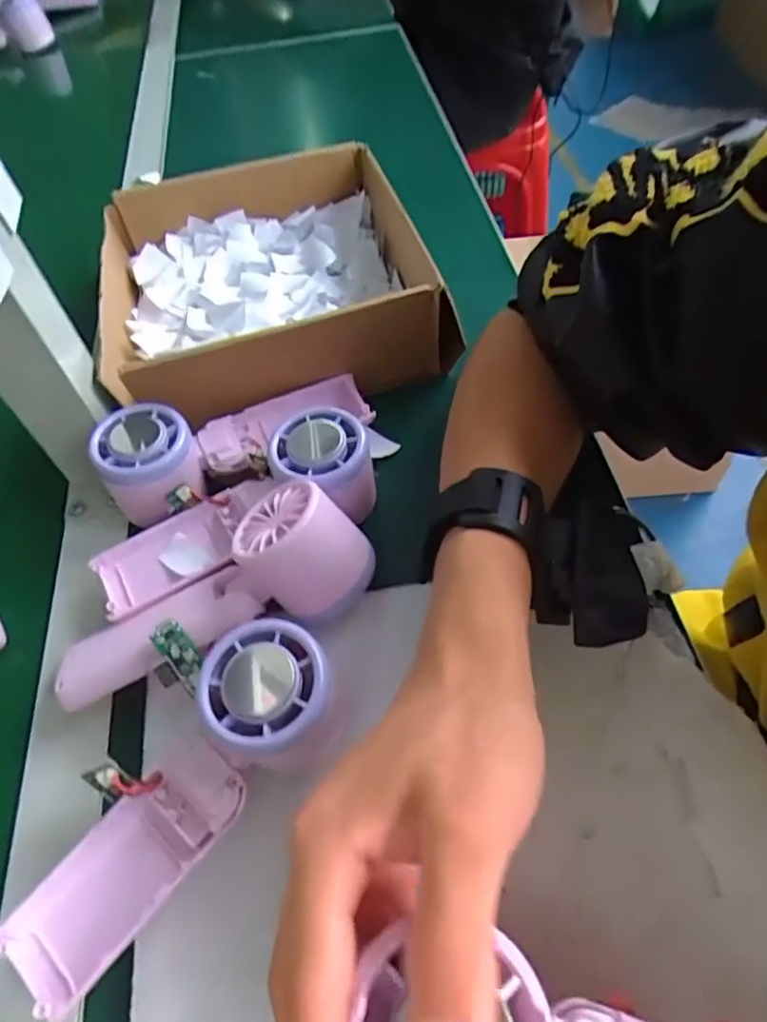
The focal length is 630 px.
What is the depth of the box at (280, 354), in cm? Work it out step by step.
Opposite edges: (97, 370), (453, 300)
Physical size ≈ 26.4 cm
Size in pixels = √((453 − 97)² + (370 − 300)²) = 363 px
Distance from the camera = focal length × physical size / size in pixels = 630 × 26.4 / 363 = 45.8 cm
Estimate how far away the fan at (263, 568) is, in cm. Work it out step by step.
Opposite edges: (59, 668), (374, 552)
Physical size ≈ 17.0 cm
Size in pixels = √((374 − 59)² + (668 − 552)²) = 336 px
Distance from the camera = focal length × physical size / size in pixels = 630 × 17.0 / 336 = 31.9 cm
